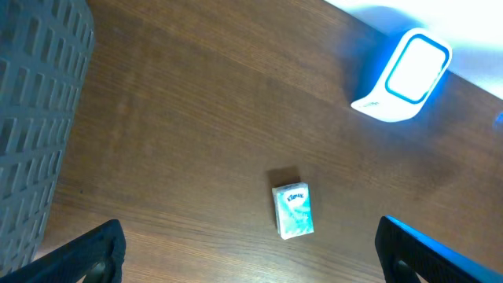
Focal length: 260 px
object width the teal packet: 0.052 metres
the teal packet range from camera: 0.380 metres
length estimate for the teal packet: 0.078 metres
